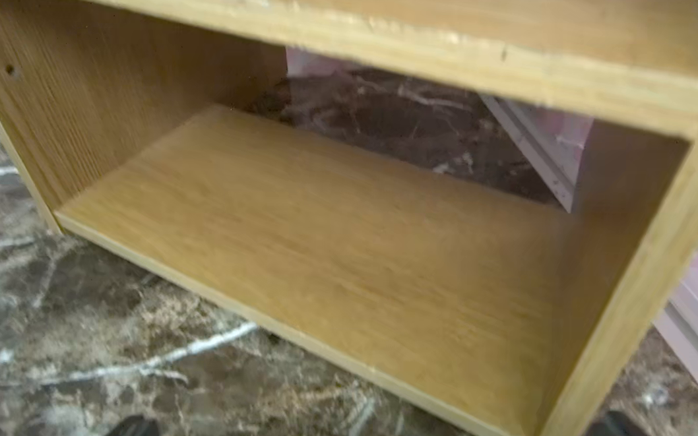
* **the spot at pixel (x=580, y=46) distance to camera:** 0.09 m.
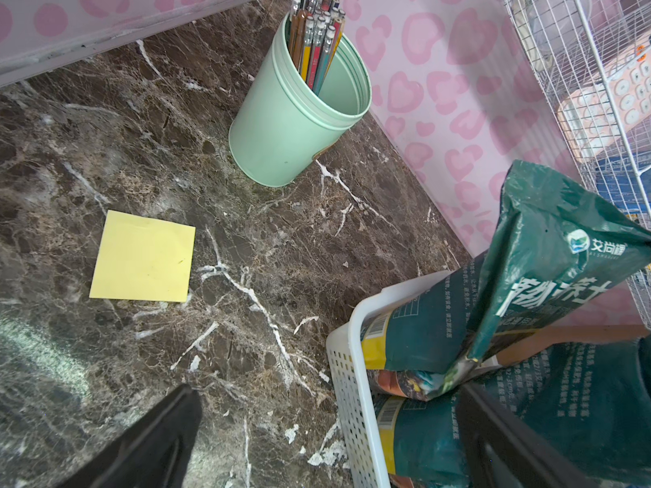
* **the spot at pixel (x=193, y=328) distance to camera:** 0.28 m.
